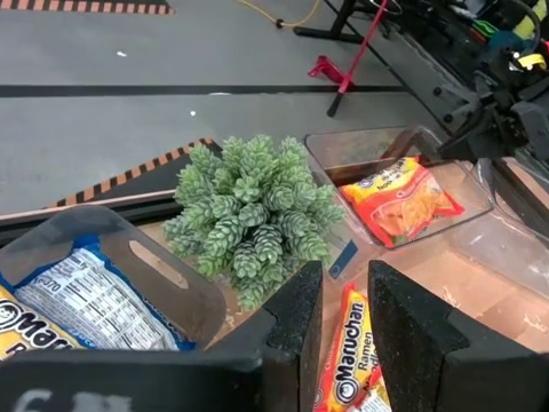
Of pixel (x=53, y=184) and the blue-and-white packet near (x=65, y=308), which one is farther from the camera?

Pixel (x=53, y=184)

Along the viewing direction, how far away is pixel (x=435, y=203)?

48.6 centimeters

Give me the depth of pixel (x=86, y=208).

28.5 centimeters

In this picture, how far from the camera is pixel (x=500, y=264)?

51.5 centimeters

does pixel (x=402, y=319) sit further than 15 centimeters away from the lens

No

